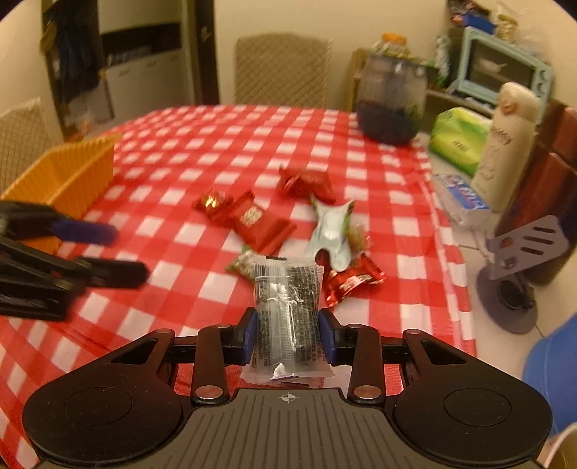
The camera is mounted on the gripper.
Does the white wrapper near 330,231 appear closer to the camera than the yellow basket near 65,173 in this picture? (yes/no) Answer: yes
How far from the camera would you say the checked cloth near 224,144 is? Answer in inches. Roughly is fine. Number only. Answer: 16
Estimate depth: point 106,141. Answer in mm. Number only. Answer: 324
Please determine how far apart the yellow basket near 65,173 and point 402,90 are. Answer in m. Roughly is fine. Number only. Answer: 0.61
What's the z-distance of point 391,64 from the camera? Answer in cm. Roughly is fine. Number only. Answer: 34
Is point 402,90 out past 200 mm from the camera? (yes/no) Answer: yes
